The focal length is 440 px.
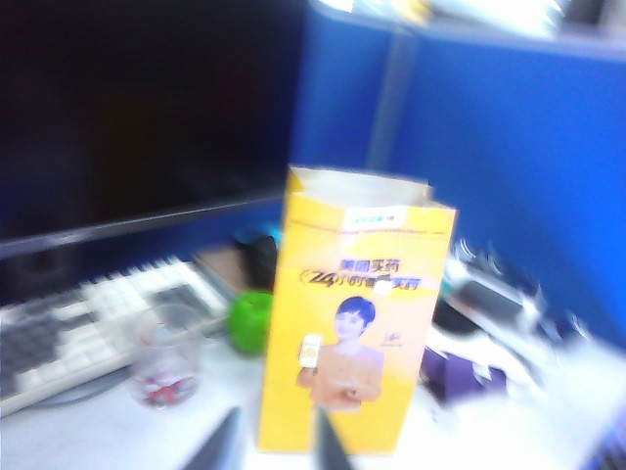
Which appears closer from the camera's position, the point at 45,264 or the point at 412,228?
the point at 412,228

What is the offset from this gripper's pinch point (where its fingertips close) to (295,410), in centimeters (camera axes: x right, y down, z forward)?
(-1.6, 13.4, 34.5)

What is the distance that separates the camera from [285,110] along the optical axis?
0.604m

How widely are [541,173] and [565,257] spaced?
143mm

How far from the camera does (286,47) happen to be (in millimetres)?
563

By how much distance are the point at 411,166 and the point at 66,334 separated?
681mm

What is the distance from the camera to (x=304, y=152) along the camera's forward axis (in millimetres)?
832

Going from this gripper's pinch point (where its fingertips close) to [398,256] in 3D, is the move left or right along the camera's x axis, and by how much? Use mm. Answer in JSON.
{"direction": "right", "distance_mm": 75}

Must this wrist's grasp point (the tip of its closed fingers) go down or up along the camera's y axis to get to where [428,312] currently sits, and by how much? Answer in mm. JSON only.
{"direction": "down", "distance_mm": 32}

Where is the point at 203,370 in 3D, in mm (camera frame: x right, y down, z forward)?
(-143, 164, 543)

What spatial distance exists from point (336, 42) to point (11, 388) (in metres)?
0.673

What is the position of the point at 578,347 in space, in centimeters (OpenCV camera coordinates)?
(40.2, 17.3, 69.8)

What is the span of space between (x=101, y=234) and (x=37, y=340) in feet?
0.446

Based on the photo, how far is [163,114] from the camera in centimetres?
48.3

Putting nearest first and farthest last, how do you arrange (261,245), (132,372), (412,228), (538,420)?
(412,228)
(132,372)
(538,420)
(261,245)

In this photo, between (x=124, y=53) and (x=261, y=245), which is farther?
(x=261, y=245)

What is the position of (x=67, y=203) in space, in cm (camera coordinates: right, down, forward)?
(-25.5, -3.3, 45.0)

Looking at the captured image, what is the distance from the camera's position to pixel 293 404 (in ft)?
1.432

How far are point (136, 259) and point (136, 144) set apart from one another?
0.258 metres

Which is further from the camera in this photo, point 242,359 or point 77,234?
point 242,359

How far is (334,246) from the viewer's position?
36.6 centimetres

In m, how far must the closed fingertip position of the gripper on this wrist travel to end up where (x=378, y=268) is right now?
0.292

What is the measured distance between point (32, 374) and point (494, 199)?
2.396 feet

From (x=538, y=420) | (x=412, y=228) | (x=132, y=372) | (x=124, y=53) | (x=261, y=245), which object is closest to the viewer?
(x=412, y=228)

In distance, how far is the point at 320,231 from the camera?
0.359m

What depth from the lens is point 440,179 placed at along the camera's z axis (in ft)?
2.873

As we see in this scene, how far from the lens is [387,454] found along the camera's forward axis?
0.261 ft
